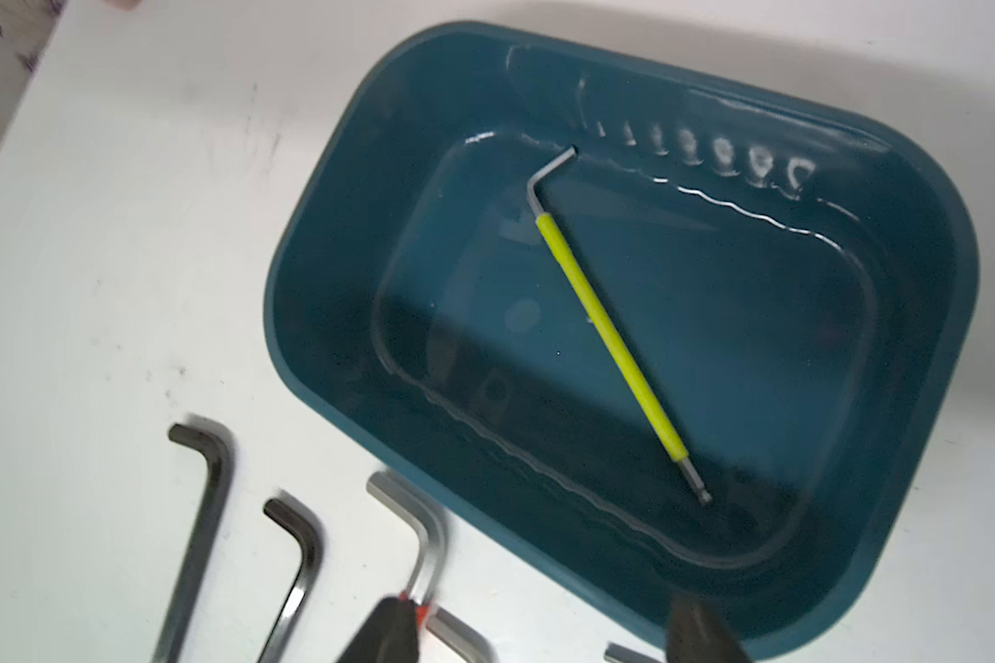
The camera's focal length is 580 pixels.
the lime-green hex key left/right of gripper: right
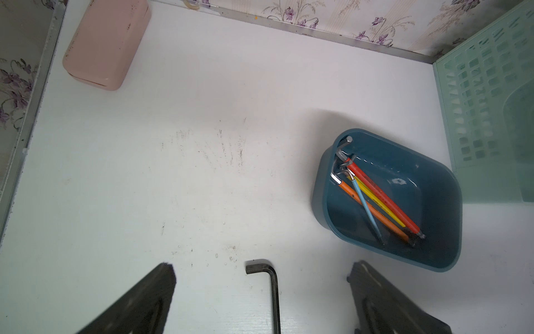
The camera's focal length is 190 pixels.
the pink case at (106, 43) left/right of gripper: left
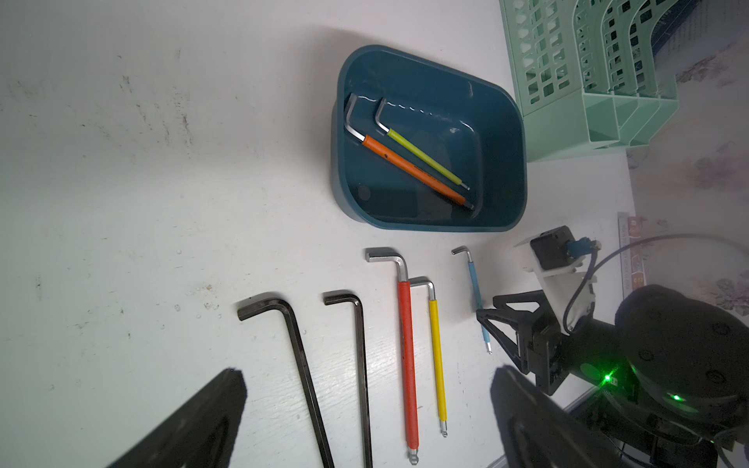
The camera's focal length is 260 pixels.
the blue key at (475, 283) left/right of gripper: right
